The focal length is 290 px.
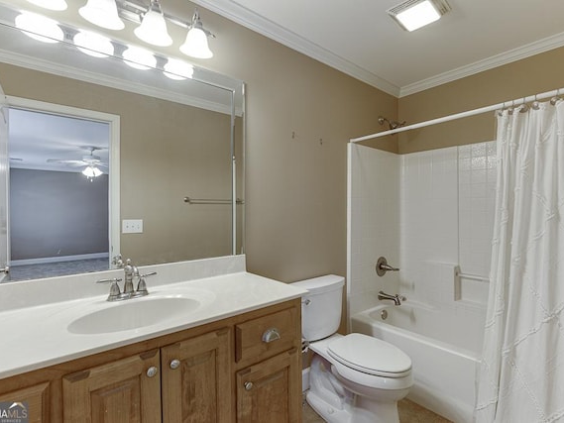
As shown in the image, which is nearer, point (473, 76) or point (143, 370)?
point (143, 370)

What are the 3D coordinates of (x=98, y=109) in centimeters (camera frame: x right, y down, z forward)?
(-82, -46, 132)

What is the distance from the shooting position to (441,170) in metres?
2.57

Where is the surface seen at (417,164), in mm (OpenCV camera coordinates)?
(1262, -432, 2728)

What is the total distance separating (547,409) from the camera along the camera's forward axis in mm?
1332

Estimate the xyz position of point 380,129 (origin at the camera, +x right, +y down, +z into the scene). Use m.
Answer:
(0.89, -0.75, 2.67)

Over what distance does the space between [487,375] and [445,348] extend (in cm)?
28

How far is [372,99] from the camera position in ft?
8.49

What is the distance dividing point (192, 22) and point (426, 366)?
2388mm

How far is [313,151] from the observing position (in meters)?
2.11

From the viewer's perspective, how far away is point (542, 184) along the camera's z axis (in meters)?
1.40

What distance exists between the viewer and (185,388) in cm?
95

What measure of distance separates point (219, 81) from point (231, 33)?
315 mm

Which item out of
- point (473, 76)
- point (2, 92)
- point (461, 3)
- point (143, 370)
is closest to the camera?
point (143, 370)

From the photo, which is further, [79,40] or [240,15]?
[240,15]

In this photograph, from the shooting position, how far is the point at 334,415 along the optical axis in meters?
1.73

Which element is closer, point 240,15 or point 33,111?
point 33,111

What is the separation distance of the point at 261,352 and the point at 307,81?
176 centimetres

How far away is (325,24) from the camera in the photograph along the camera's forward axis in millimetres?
1839

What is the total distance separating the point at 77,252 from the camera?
1.25 m

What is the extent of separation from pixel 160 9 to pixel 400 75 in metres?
2.01

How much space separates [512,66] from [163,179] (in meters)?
2.61

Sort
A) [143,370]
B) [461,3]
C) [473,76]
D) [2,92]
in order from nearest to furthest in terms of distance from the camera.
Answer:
1. [143,370]
2. [2,92]
3. [461,3]
4. [473,76]
